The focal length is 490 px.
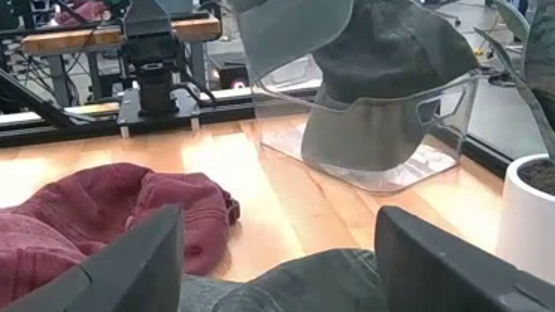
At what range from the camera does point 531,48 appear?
0.329 m

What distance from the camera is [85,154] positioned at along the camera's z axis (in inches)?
26.94

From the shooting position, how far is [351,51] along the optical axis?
54.2 centimetres

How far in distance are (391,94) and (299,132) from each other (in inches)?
5.12

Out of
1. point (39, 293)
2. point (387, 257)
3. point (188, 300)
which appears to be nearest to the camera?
point (39, 293)

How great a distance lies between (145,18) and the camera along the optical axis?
69.9 cm

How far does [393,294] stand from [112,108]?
31.21 inches

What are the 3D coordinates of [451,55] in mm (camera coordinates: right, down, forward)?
(183, -106, 537)

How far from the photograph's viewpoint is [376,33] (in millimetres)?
540

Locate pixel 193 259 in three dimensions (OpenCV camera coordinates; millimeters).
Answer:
(-69, 84, 393)

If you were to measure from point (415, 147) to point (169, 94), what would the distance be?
39.1 centimetres

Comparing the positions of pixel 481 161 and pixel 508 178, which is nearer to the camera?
pixel 508 178

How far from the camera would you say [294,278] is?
0.304 meters

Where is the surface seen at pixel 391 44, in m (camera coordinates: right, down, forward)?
(0.120, -0.119, 0.534)

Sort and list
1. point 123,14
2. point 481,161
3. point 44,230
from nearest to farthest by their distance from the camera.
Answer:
point 44,230 → point 481,161 → point 123,14

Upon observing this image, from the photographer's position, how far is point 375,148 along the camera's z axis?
21.17 inches

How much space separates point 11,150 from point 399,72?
57.8 centimetres

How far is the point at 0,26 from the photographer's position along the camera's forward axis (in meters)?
2.460

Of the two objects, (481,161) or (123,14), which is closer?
(481,161)

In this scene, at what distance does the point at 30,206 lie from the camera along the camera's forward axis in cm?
40.5

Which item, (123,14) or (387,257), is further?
(123,14)

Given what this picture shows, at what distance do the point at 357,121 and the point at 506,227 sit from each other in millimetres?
191

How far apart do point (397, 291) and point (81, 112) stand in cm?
79.7
